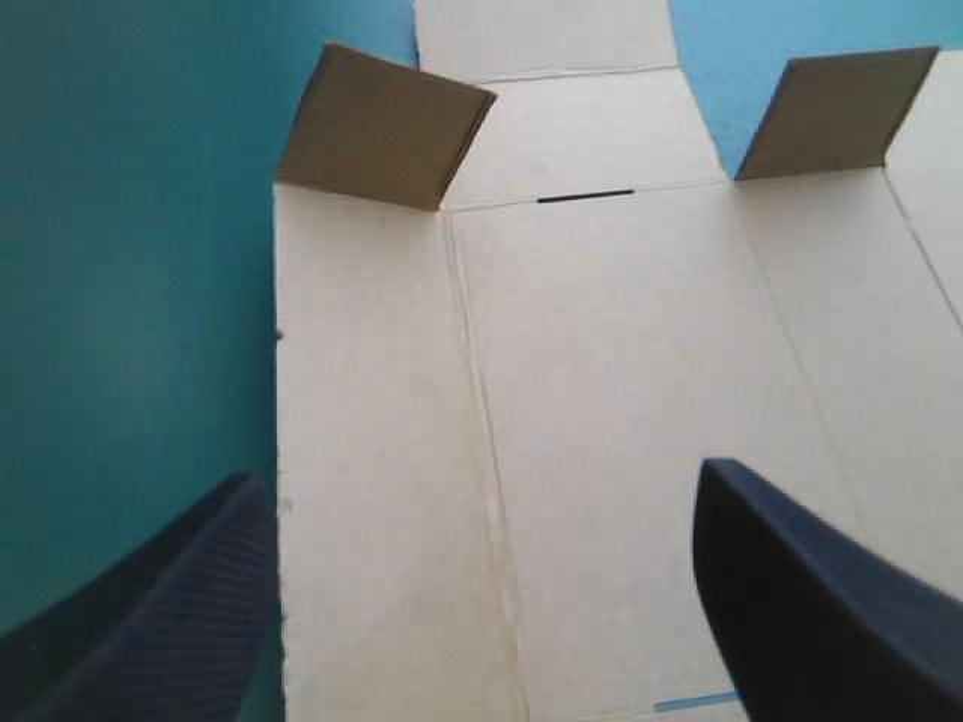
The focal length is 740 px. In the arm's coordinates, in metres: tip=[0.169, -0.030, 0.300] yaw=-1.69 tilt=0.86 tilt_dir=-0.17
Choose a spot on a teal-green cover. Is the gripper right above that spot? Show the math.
Teal-green cover: at (119, 300)
Spot straight below the gripper: (460, 651)
Offset right in the picture ≈ -0.181 m
Offset up in the picture ≈ 0.181 m
Picture right, in the arm's axes = (cos(yaw), sin(yaw)) = (cos(-1.69), sin(-1.69)) = (-0.119, -0.993)
Picture up, in the arm's axes = (-sin(yaw), cos(yaw)) = (0.993, -0.119)
Move = offset right × picture right + offset up × picture up = -0.181 × (-0.119, -0.993) + 0.181 × (0.993, -0.119) = (0.201, 0.158) m
Goal = tip + move = (0.169, -0.030) + (0.201, 0.158) = (0.370, 0.128) m
Length of the move = √(0.201² + 0.158²) = 0.256 m
Lined up (within 0.02 m)? 0.256 ≥ 0.02, so no
